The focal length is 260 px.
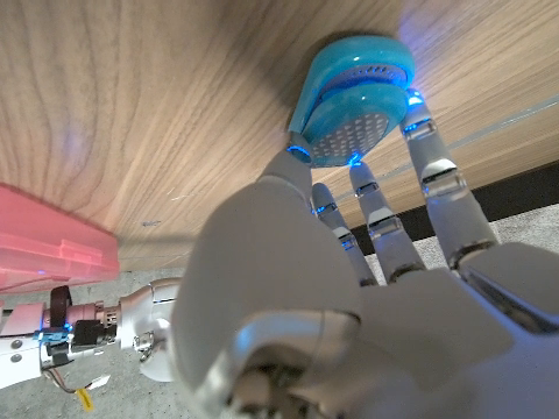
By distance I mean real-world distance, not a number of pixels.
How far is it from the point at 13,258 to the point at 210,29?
21.0cm

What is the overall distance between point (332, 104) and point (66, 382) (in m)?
0.840

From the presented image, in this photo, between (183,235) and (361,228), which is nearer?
(183,235)

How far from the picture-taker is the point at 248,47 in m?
0.121

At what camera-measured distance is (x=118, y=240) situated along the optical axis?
400mm

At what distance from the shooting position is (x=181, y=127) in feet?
0.552

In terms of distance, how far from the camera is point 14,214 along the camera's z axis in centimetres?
20.1

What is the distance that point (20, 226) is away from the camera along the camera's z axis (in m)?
0.202

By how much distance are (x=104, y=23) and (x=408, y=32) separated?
0.128 metres

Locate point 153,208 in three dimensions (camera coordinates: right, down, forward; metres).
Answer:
(-0.140, 0.000, 0.298)

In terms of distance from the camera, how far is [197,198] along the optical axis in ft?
0.937

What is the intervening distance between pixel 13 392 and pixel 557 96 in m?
0.976

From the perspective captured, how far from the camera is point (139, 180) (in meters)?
0.230

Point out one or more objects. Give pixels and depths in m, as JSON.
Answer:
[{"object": "blue phone", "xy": [351, 98], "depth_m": 0.112}]

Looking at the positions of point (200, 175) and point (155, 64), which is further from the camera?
point (200, 175)

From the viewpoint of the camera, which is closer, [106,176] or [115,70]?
[115,70]

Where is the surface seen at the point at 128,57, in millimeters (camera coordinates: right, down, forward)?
(-64, -60, 118)

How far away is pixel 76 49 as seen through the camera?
0.113 metres
